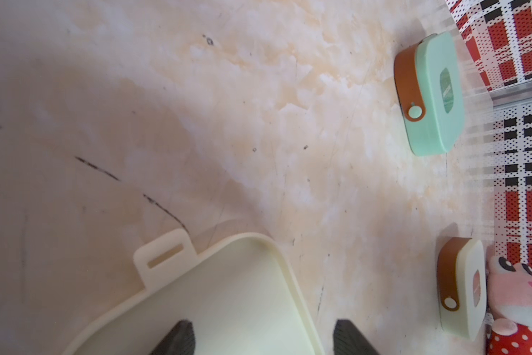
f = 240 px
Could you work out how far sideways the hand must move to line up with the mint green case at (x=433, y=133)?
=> 0.166 m to the right
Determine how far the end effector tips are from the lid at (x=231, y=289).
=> 0.026 m
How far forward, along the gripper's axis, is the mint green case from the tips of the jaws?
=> 0.171 m
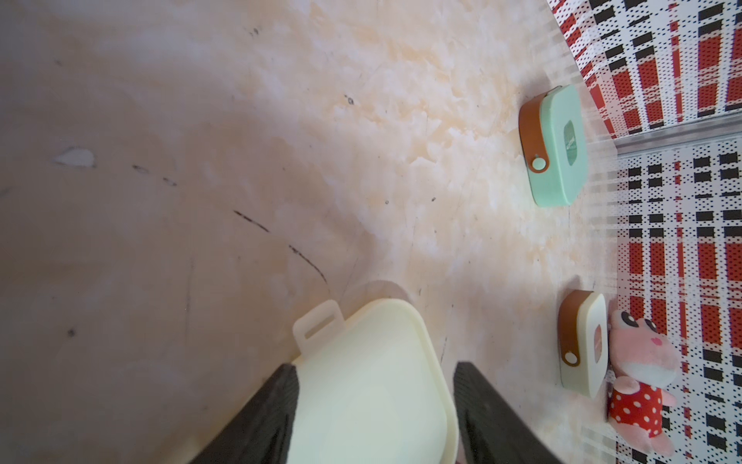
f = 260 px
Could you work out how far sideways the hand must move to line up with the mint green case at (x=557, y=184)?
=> 0.176 m to the right
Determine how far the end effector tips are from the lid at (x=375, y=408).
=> 0.050 m
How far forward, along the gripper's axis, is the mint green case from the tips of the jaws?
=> 0.180 m
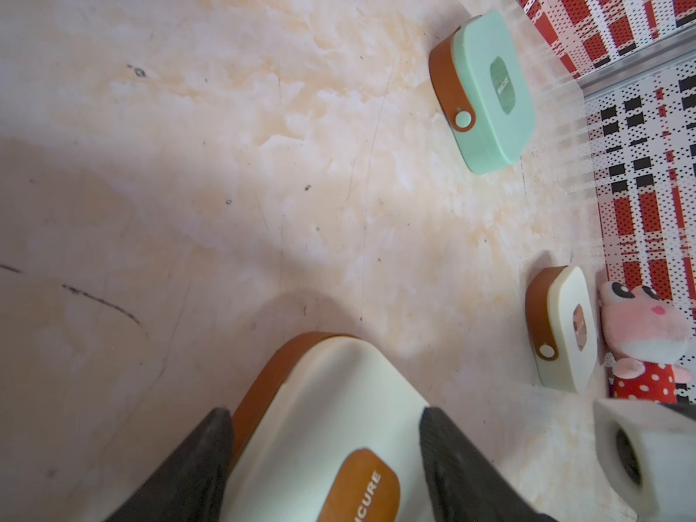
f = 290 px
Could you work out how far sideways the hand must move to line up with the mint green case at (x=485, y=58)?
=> 0.120 m to the right
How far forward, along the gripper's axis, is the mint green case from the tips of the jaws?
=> 0.197 m
